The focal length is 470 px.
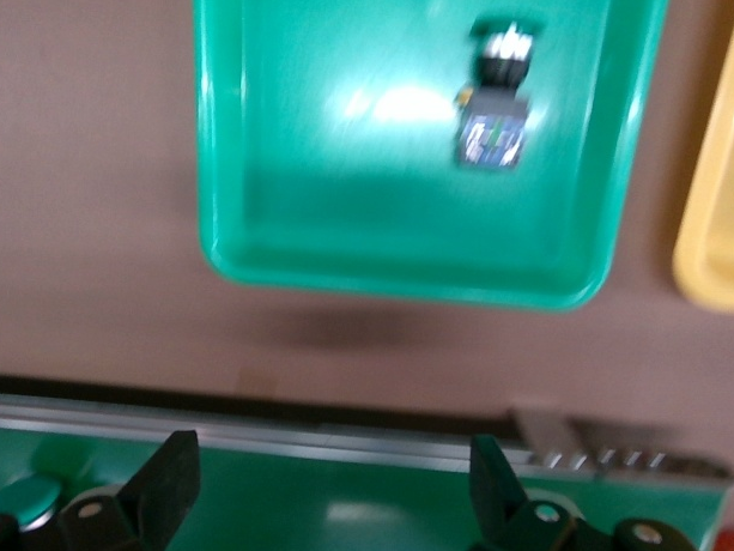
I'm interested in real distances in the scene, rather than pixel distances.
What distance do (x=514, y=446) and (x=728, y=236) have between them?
0.189 m

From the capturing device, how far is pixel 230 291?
1.062ft

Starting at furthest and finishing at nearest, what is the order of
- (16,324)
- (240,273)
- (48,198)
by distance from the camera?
(16,324)
(48,198)
(240,273)

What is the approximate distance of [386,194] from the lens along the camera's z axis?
0.977 feet

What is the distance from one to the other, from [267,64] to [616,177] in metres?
0.217

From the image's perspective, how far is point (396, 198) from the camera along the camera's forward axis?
0.298m

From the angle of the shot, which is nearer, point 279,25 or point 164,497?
point 164,497

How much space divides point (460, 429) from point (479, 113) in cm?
22.0

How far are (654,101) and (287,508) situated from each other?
33.0 cm

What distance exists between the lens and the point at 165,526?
126mm

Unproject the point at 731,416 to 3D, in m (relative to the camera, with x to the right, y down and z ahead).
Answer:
(0.256, 0.099, 0.321)

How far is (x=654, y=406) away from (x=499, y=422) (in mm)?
108

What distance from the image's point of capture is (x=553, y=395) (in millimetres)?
327

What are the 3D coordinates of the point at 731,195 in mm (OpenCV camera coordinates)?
(223, -49, 280)

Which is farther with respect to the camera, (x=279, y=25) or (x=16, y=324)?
(x=16, y=324)

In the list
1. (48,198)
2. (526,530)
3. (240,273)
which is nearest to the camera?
(526,530)

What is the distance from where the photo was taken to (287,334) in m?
0.329

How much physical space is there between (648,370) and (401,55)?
266 mm

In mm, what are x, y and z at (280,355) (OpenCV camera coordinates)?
(-62, 57, 334)

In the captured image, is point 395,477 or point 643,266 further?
point 643,266

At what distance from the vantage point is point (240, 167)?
0.296 metres

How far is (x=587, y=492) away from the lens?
269 mm

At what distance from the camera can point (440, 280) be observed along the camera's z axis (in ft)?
0.965
